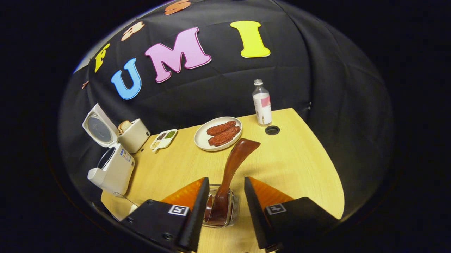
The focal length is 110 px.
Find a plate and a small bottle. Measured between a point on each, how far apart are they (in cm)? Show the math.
Plate: pixel (202, 136), depth: about 48.1 cm
Small bottle: pixel (260, 94), depth: about 34.3 cm
Gap in the image plane: about 27.3 cm
Depth gap = 48.1 - 34.3 = 13.8 cm
Total distance = sqrt(gap in the image plane^2 + depth gap^2) = sqrt(27.3^2 + 13.8^2) = 30.6 cm
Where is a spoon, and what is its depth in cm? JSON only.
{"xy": [241, 151], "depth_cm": 15.4}
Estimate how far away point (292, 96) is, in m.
0.560
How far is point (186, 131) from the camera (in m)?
0.568
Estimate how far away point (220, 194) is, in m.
0.140
